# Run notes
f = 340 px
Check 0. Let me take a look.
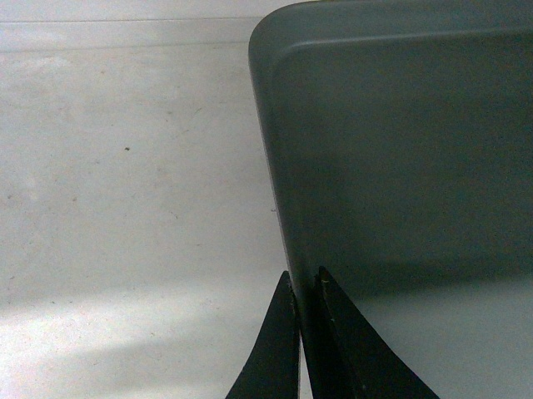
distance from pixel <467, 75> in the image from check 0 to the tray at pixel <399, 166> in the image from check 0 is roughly 0.070 m
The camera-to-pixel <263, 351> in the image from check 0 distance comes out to 0.068 m.
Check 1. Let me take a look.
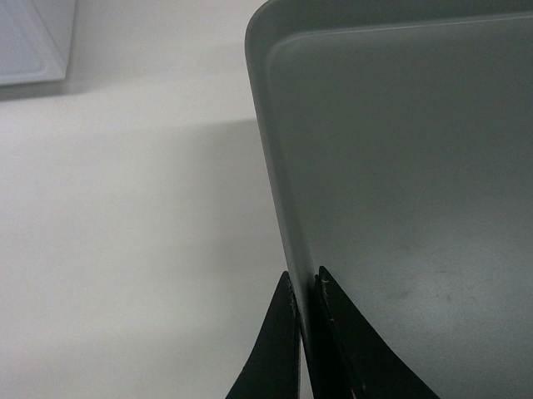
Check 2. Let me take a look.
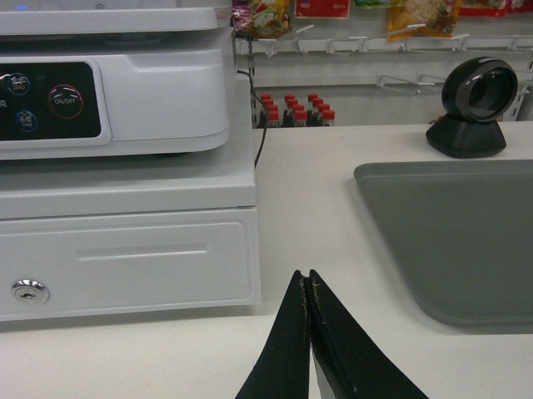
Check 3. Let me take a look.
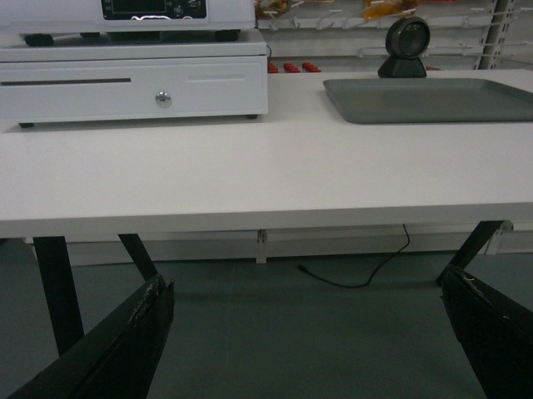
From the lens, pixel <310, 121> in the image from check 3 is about 0.526 m away.
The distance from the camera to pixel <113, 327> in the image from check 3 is 0.076 m.
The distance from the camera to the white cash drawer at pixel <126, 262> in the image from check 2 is 0.209 m.
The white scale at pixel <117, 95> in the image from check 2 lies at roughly 0.176 m from the camera.
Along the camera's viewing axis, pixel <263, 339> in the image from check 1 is 0.070 m out.
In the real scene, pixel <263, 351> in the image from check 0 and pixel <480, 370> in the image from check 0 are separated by 0.067 m, point to point.
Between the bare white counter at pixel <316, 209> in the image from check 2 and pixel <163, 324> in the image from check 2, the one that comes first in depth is pixel <163, 324> in the image from check 2.
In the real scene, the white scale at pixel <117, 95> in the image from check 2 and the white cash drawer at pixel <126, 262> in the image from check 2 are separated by 0.100 m, point to point.
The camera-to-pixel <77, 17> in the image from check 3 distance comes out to 0.440 m.
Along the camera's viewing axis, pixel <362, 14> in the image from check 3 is 1.289 m out.
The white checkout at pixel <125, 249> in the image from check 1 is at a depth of 0.170 m.
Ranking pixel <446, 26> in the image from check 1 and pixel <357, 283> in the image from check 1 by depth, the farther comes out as pixel <446, 26> in the image from check 1.
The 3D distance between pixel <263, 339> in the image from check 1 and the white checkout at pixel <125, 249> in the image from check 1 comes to 0.123 m.
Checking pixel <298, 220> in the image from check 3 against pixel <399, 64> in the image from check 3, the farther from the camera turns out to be pixel <399, 64> in the image from check 3.
